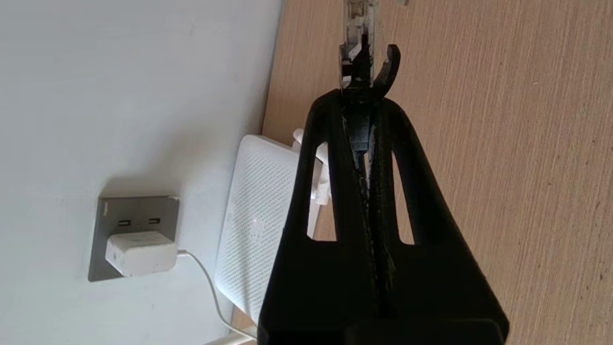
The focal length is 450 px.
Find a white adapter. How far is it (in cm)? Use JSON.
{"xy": [141, 252], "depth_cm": 44.3}
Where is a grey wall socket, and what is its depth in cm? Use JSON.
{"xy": [114, 210], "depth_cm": 45.5}
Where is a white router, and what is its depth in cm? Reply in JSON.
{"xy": [254, 218], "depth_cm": 50.5}
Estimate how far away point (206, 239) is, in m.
0.541
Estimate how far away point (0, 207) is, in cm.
39.3
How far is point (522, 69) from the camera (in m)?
0.350
